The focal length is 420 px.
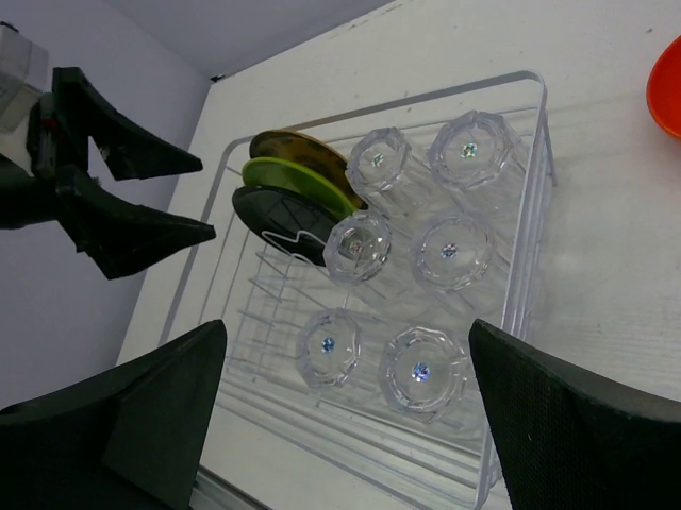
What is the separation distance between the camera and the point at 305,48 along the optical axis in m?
0.72

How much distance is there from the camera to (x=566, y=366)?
0.10 metres

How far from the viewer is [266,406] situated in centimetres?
50.6

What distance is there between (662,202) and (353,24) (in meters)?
0.52

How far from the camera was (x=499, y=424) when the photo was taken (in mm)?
120

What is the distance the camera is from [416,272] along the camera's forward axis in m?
0.31

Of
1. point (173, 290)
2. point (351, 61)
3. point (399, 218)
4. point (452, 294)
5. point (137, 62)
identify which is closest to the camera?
point (452, 294)

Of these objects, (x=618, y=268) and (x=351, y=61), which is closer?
(x=618, y=268)

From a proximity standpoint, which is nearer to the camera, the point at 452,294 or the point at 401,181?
the point at 452,294

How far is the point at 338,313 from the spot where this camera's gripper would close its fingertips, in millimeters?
189

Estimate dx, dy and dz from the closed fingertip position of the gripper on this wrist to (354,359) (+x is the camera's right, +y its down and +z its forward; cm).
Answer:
(0.6, 5.5, 16.4)

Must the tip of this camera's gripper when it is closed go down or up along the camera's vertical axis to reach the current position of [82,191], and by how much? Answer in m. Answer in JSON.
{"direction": "up", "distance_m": 0.063}

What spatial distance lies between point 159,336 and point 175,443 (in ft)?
2.24

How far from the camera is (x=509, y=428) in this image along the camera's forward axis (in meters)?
0.11

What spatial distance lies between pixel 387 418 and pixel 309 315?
0.16 metres

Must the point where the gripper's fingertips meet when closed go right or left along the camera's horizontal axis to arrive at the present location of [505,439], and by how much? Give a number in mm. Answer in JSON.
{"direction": "right", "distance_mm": 44}

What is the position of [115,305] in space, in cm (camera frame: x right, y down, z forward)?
(-46.9, 8.8, 83.4)

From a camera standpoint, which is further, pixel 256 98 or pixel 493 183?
pixel 256 98

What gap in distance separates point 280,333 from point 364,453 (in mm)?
189

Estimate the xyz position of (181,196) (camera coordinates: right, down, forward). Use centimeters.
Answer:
(-33.7, -13.2, 83.8)

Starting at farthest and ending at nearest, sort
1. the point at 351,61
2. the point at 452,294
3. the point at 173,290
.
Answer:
the point at 173,290 > the point at 351,61 > the point at 452,294

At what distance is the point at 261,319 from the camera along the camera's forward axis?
0.55 meters

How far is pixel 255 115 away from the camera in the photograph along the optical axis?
2.472ft

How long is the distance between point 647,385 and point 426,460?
0.18 meters

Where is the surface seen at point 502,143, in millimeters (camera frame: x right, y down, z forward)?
(109, -84, 296)

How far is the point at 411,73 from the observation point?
53.6 centimetres

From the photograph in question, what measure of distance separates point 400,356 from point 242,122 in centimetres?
63.3
